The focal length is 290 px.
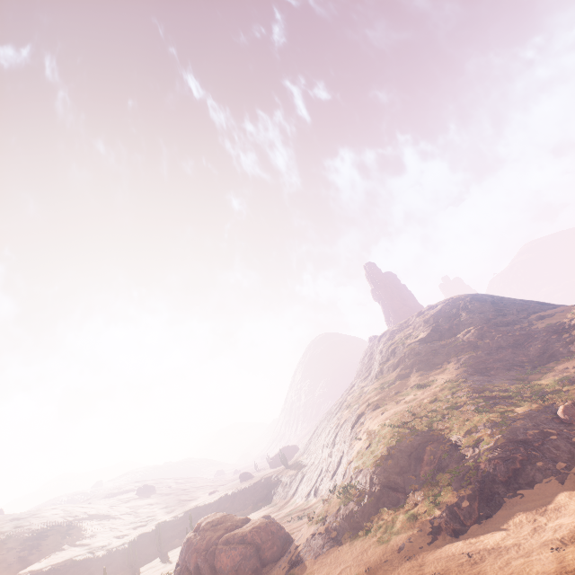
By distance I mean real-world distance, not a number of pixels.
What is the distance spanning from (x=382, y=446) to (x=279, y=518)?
25341 millimetres

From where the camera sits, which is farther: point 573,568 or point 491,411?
point 491,411

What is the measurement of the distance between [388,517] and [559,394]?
2005 centimetres

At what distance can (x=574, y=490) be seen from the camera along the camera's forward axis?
16734mm

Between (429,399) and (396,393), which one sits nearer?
(429,399)

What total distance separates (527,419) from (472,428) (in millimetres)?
4229

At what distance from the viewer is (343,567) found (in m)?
17.7

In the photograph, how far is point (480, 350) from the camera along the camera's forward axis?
44.0m

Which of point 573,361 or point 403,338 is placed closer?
point 573,361

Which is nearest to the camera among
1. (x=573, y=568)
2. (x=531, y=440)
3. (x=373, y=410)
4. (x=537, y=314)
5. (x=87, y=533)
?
(x=573, y=568)

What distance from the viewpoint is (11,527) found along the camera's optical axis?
60.1 m

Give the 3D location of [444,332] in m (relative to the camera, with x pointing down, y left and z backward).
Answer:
(8.78, -30.33, -55.62)

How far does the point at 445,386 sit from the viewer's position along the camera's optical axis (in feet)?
117

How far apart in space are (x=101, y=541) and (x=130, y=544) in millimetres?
15765

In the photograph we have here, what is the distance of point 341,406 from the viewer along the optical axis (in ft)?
204

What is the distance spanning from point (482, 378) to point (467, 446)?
1728cm

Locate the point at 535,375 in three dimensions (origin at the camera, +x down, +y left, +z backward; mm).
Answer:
(10514, -29406, -34156)

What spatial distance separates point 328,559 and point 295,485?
126ft

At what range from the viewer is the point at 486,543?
50.4ft

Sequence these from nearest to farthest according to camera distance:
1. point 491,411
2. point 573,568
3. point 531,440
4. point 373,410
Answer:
point 573,568, point 531,440, point 491,411, point 373,410

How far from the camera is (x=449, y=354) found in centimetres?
4756

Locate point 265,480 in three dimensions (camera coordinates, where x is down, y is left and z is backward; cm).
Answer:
(4238, 484, -6322)

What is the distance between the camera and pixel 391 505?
21328 mm
